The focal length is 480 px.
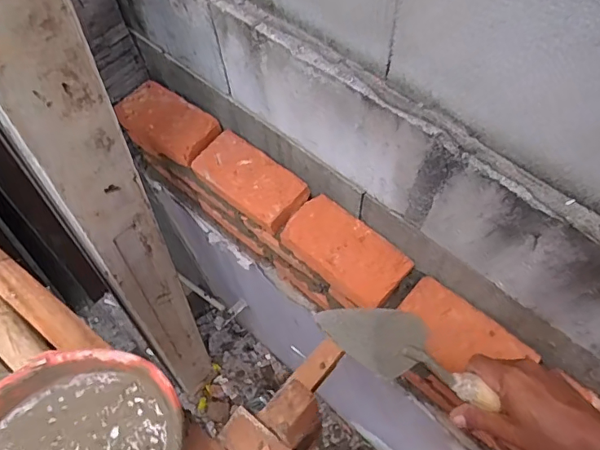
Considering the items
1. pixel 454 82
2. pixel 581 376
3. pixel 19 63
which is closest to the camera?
pixel 454 82

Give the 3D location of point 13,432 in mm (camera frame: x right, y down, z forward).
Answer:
(-342, 248, 569)

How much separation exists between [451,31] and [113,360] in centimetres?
52.0

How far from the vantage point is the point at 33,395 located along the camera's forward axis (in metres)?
0.589

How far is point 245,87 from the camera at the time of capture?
2.531 feet

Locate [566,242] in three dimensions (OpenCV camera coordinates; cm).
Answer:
(27.8, 1.8, 49.8)

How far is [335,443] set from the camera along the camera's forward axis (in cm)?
205.3

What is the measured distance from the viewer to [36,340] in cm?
75.6

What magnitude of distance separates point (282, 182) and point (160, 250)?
1.174ft

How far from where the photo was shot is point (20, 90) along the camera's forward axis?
1.843 ft

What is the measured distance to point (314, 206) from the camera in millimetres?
811

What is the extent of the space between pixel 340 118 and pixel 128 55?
54.5 centimetres

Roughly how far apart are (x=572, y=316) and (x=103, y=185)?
0.698 metres

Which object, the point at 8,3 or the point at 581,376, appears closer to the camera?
the point at 8,3

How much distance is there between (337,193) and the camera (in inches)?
31.70

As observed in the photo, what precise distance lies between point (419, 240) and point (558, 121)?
31.8cm

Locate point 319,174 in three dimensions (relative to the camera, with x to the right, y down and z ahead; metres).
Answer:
(0.032, -0.085, 0.799)

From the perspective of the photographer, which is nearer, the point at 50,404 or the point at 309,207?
the point at 50,404

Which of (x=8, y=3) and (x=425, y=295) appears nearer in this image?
(x=8, y=3)

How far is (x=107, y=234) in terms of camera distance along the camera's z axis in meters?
0.855

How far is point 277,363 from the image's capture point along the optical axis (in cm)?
222.1

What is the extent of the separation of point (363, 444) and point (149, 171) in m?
1.507

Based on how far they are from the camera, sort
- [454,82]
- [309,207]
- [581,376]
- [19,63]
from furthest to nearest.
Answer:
[309,207]
[581,376]
[19,63]
[454,82]
